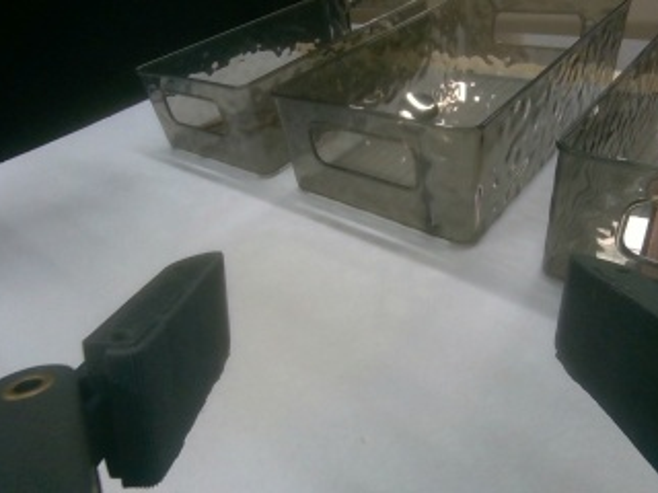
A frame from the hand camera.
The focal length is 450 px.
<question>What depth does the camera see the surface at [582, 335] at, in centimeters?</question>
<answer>8.3 cm.</answer>
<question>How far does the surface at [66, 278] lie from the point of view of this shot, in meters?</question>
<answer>0.313 m.</answer>
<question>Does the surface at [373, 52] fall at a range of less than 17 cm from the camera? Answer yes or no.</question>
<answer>No.</answer>
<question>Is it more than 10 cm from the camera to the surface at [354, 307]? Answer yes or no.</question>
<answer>Yes.</answer>
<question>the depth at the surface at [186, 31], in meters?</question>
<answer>0.653 m.</answer>
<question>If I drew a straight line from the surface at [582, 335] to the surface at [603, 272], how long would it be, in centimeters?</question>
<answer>1.3 cm.</answer>
